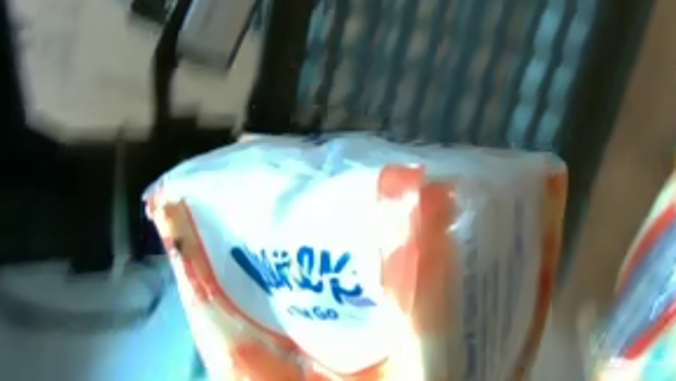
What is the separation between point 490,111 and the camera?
554mm

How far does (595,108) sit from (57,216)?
1.323ft

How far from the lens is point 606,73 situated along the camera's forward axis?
1.825ft

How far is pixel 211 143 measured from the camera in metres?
0.33

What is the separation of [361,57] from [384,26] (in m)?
0.03

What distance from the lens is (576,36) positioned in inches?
21.18

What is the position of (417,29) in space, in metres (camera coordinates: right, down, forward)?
(0.058, -0.115, 0.536)

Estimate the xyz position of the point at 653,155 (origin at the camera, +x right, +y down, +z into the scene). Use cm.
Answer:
(21.1, -2.3, 48.4)

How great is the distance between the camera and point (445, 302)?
3.21 inches

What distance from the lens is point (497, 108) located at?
21.80 inches

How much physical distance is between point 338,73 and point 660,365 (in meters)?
0.30

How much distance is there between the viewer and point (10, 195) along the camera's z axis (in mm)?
310

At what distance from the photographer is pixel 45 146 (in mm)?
317

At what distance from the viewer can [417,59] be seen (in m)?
0.54

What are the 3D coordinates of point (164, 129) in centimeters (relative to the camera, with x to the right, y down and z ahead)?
(-7.0, -2.5, 32.3)

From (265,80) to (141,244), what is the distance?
0.816ft
